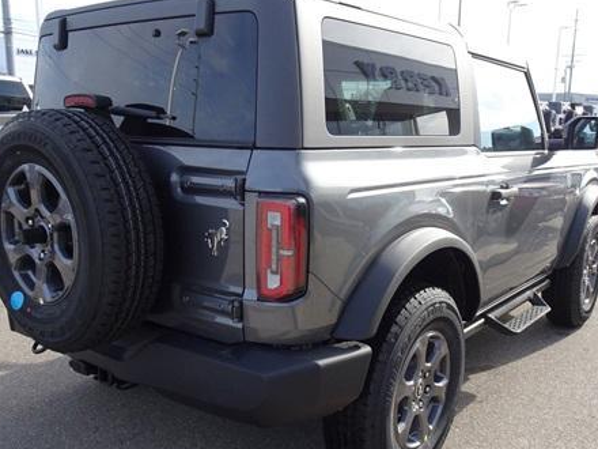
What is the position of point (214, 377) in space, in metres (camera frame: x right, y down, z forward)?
(-0.30, 0.55, 2.28)

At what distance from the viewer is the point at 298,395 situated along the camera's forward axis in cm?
223

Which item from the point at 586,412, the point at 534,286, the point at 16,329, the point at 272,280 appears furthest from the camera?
the point at 534,286

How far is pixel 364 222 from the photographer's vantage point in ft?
8.00

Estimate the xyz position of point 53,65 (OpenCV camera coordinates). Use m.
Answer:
(-1.21, -0.78, 3.20)

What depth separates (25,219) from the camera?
8.42 ft

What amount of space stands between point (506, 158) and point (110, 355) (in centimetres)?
230

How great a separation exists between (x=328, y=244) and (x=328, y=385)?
0.51m

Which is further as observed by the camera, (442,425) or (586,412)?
(586,412)

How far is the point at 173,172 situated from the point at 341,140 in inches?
25.8

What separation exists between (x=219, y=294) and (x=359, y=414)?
2.43 feet

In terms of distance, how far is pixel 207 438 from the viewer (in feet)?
10.3

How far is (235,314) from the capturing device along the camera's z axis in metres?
2.33

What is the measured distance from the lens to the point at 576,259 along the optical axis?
458cm

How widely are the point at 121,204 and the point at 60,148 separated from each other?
30cm

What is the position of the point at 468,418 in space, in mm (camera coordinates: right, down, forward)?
(914, 1046, 3410)

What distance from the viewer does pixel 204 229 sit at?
239cm

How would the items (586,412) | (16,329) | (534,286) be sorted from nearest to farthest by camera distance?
(16,329)
(586,412)
(534,286)

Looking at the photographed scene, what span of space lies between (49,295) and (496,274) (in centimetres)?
231

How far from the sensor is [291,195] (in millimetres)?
2192

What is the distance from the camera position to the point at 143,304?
2.39 metres

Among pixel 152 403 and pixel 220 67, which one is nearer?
pixel 220 67
